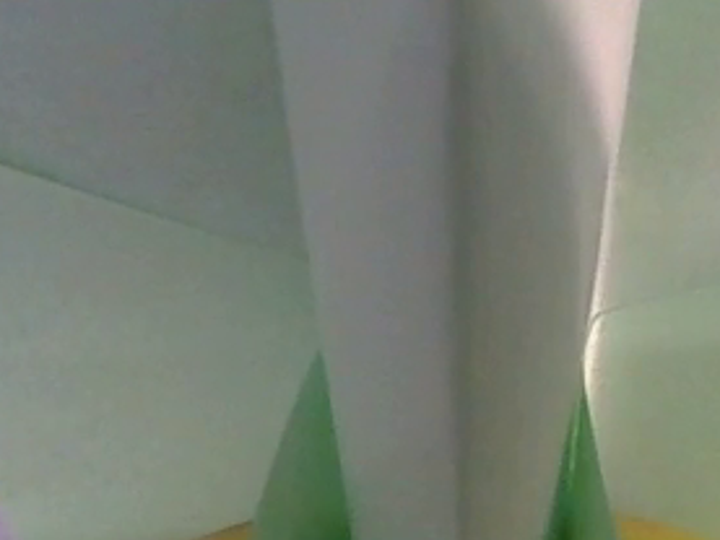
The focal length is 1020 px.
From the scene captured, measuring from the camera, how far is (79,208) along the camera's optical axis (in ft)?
0.298

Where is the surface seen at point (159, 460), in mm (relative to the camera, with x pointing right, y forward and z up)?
(-18, 95, -17)

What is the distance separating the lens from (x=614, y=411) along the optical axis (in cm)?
9.0

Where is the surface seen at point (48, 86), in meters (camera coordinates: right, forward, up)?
(-0.027, 0.089, 0.016)

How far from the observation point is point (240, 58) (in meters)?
0.087

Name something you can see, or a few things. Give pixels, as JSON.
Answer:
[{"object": "paper", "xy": [466, 86]}]

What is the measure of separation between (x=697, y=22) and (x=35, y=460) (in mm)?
70

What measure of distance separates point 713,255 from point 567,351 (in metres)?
0.016

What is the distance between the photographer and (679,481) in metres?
0.091

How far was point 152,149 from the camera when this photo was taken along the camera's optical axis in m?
0.089

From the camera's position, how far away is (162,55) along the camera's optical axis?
8.7 centimetres

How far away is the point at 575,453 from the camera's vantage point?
86 millimetres

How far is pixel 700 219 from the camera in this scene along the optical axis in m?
0.085
